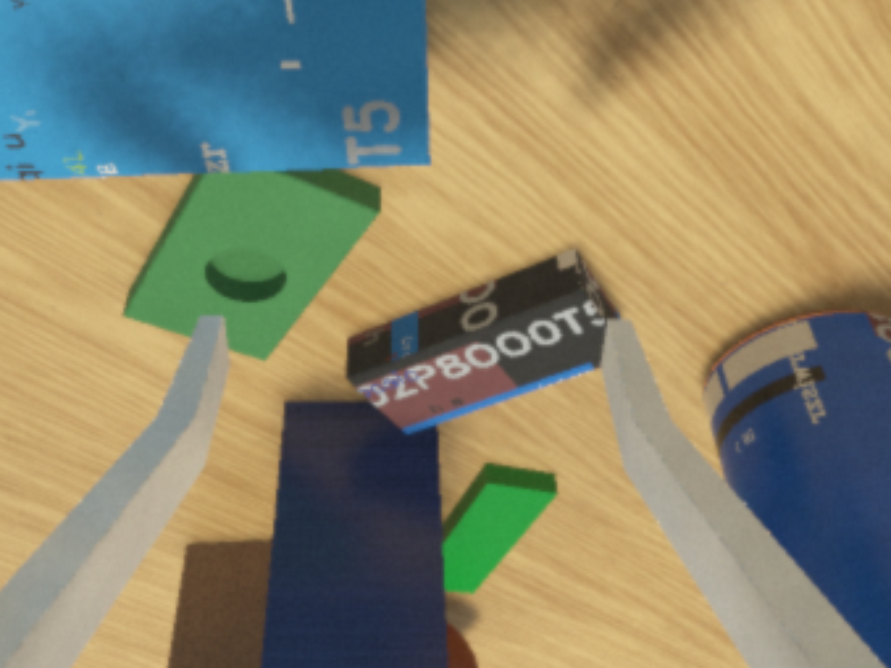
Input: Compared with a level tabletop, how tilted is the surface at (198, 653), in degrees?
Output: 90 degrees
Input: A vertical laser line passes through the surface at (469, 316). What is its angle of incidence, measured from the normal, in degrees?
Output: 89 degrees
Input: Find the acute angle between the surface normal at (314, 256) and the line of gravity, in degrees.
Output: 0 degrees
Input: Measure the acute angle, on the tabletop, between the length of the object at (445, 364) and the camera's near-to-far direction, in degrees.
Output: 63 degrees
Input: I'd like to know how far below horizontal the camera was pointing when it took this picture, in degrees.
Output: 39 degrees
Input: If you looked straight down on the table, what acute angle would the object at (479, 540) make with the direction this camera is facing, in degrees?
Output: 21 degrees
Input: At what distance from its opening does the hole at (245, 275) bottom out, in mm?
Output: 7 mm
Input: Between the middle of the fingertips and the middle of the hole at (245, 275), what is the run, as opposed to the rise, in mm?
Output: 61 mm
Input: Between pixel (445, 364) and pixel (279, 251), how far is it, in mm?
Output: 57 mm
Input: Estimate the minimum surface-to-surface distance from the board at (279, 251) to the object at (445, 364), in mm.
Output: 20 mm
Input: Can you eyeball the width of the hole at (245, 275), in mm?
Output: 21 mm
